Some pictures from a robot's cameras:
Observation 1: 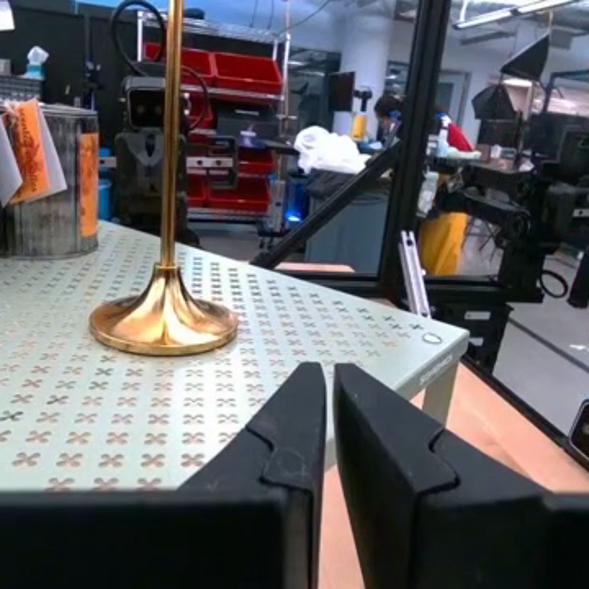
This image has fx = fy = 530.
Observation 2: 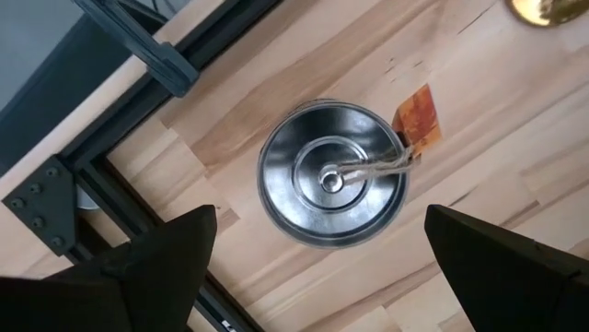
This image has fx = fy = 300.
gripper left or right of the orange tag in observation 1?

right

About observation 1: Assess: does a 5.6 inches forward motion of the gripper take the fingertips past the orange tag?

no

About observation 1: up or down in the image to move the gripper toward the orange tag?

up

